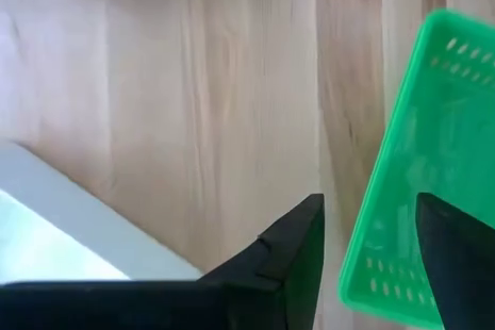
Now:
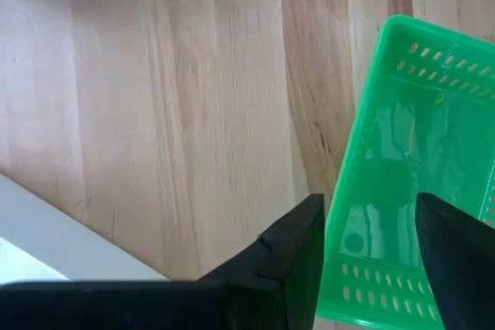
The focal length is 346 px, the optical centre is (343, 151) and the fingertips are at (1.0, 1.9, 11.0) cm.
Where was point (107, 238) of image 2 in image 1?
[131, 220]
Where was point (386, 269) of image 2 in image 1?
[410, 264]
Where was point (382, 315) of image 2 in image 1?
[406, 308]
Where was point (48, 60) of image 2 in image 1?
[81, 38]
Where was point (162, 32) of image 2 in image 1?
[195, 16]
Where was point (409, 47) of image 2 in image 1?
[447, 43]
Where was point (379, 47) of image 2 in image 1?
[420, 42]
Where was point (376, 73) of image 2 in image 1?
[416, 68]
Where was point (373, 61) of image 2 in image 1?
[414, 55]
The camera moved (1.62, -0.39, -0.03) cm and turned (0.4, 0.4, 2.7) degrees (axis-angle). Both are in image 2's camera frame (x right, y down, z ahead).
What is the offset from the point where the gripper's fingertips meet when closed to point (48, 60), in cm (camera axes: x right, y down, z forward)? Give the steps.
Same point in image 1: (81, 38)
Lens distortion: small
Without the rotation = (81, 38) rotated by (-0.4, -0.4, -2.7) degrees = (73, 53)
Parallax in x = 73 - 48 = 25 px
Pixels from centre = 73 - 343 = -270 px
Depth = (focal length * move right - pixels from centre * move ahead) / parallax = (346 * 1.62 - (-270) * (-0.03)) / 25 = (560.52 - 8.1) / 25 = 552.42 / 25 = 22.1 cm
Right of the camera: about -19.1 cm
Down from the camera: about -5.9 cm
From the fingertips = (right, down, depth) - fingertips = (-19.1, -5.9, 22.1) - (1.0, 1.9, 11.0) = (-20.1, -7.8, 11.1) cm
Is that point where the fingertips would close? no
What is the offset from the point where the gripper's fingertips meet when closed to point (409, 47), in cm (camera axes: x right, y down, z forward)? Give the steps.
Same point in image 1: (447, 43)
Lens distortion: small
Without the rotation = (447, 43) rotated by (-0.4, -0.4, -2.7) degrees = (439, 41)
Parallax in x = 439 - 409 = 30 px
Pixels from centre = 439 - 343 = 96 px
Depth = (focal length * move right - pixels from centre * move ahead) / parallax = (346 * 1.62 - 96 * (-0.03)) / 30 = (560.52 - (-2.88)) / 30 = 563.4 / 30 = 18.8 cm
Right of the camera = (x - centre x) * depth / focal length = (409 - 343) * 18.8 / 346 = 3.6 cm
Down from the camera = (y - centre y) * depth / focal length = (47 - 151) * 18.8 / 346 = -5.7 cm
From the fingertips = (right, down, depth) - fingertips = (3.6, -5.7, 18.8) - (1.0, 1.9, 11.0) = (2.6, -7.6, 7.8) cm
Is that point where the fingertips would close? no
